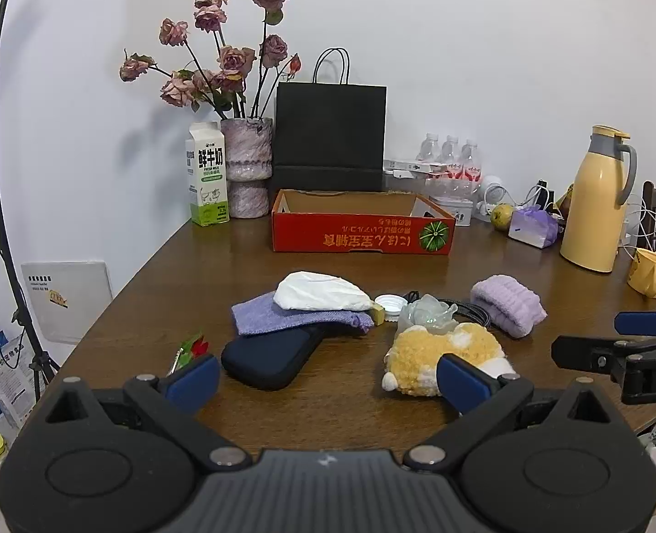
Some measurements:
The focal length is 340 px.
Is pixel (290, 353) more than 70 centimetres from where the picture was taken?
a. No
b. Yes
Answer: a. No
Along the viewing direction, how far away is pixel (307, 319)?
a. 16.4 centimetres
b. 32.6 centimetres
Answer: b. 32.6 centimetres
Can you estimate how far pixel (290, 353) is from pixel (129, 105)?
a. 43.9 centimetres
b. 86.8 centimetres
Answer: b. 86.8 centimetres
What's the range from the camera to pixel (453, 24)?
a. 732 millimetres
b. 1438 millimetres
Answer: a. 732 millimetres
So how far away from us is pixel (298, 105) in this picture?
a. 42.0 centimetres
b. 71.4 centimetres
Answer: b. 71.4 centimetres
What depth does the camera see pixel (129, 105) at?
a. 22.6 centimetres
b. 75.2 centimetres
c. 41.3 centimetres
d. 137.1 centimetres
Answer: b. 75.2 centimetres
